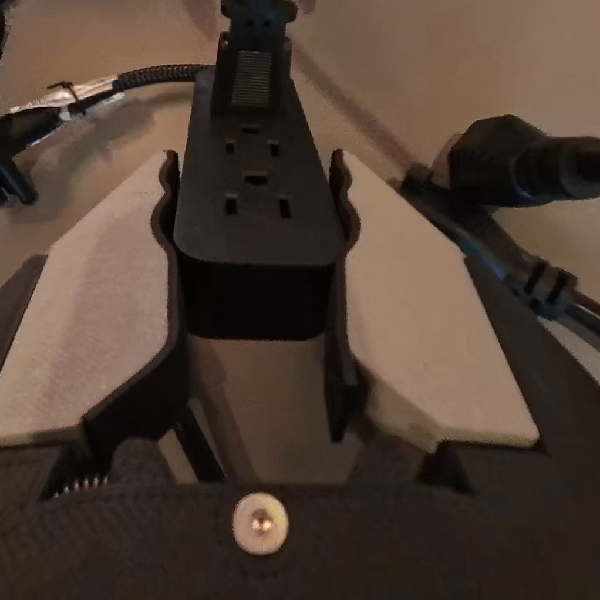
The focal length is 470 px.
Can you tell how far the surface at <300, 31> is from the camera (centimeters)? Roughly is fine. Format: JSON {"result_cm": 22}
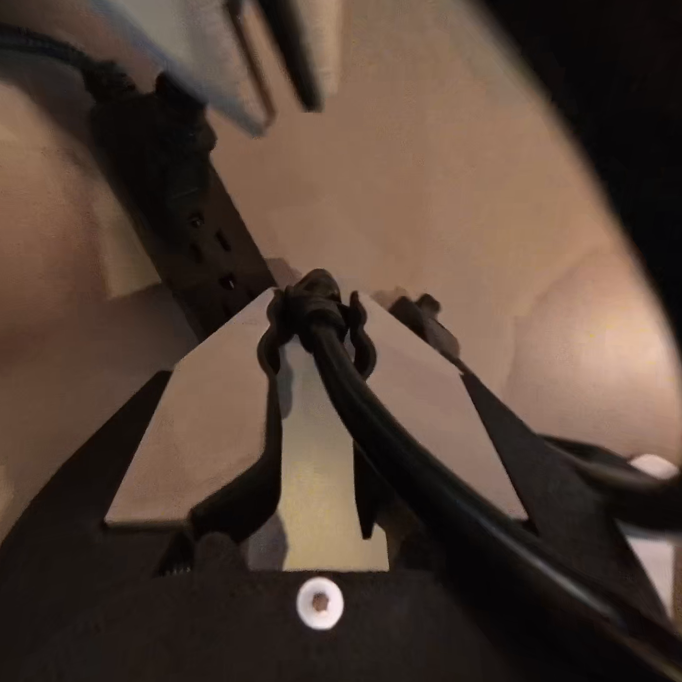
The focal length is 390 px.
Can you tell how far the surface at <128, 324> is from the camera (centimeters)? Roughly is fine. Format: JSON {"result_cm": 17}
